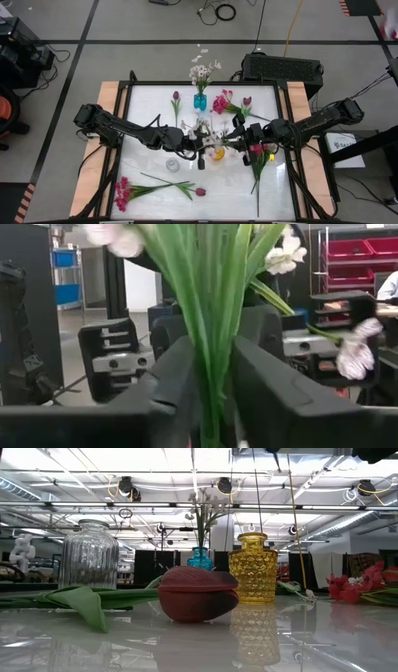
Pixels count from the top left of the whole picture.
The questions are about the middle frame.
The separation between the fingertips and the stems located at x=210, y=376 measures 1 centimetre.
